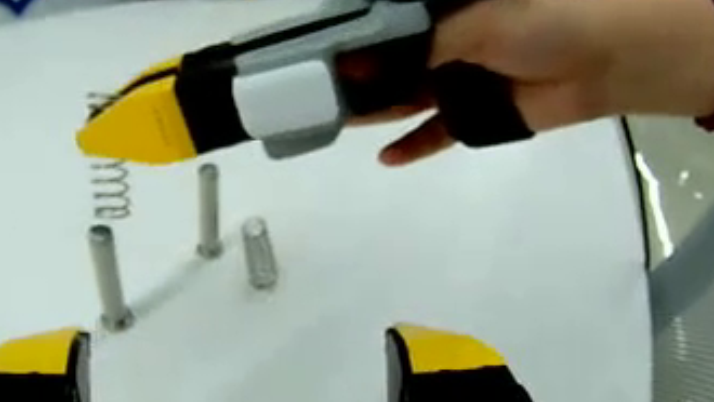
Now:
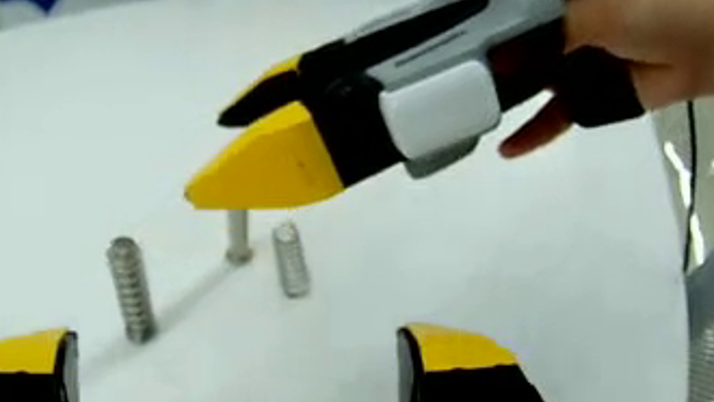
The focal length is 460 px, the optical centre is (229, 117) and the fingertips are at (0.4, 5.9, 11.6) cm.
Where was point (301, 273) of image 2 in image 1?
[269, 266]
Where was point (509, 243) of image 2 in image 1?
[474, 242]
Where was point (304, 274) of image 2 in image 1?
[272, 267]
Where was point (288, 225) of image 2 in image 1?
[256, 221]
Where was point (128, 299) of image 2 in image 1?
[104, 287]
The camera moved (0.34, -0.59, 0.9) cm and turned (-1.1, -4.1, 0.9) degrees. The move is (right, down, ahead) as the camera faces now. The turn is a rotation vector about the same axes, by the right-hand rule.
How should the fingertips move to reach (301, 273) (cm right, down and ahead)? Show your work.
In image 1: (269, 266)
Lens distortion: too large to triangulate
Depth by eye ~ 23.6 cm
Right of the camera ~ 3.9 cm
Down from the camera ~ 8.4 cm
Offset = (right, down, depth) - fingertips = (3.9, 8.4, 23.6) - (0.4, 5.9, 11.6) = (3.5, 2.5, 12.0) cm
Would closing now pinch that exact spot? no
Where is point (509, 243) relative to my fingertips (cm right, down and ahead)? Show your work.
In image 1: (474, 242)
Lens distortion: too large to triangulate
Depth by eye ~ 25.2 cm
Right of the camera ~ 18.3 cm
Down from the camera ~ 8.2 cm
Offset = (right, down, depth) - fingertips = (18.3, 8.2, 25.2) - (0.4, 5.9, 11.6) = (17.9, 2.3, 13.6) cm
Would closing now pinch that exact spot? no
